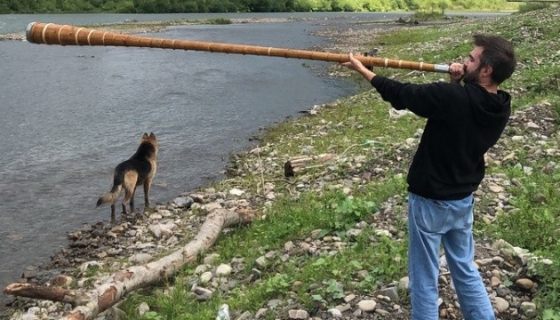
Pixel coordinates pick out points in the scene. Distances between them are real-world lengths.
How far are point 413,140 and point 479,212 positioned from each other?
4.38 m

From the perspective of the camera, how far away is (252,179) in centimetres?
1220

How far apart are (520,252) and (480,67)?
277 cm

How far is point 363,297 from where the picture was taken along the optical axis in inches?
224

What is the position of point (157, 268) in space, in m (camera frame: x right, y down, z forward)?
(-1.66, 1.47, 7.23)

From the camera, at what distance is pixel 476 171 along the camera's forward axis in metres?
4.54

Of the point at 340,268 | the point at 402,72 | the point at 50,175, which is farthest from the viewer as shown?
the point at 402,72

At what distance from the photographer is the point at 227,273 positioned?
740cm

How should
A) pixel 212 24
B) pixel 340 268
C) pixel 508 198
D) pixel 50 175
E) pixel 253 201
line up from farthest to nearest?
pixel 212 24, pixel 50 175, pixel 253 201, pixel 508 198, pixel 340 268

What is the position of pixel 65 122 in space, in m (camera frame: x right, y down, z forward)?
(-7.89, -1.39, 19.55)

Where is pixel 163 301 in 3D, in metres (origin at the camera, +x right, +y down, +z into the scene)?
(-1.45, 1.76, 6.59)

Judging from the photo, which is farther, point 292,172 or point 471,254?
point 292,172

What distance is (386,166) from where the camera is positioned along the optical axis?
1045 centimetres

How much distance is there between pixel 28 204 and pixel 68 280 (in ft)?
14.7

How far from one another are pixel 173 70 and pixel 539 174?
85.7 ft

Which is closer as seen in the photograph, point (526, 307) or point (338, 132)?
point (526, 307)

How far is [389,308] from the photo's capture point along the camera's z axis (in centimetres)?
549

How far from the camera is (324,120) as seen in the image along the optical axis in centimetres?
1762

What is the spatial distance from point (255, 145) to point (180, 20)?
6530 centimetres

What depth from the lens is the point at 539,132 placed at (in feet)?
35.3

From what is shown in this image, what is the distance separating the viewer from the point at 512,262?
19.7 ft

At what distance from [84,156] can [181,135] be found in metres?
3.48

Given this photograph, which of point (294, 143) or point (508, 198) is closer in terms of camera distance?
point (508, 198)
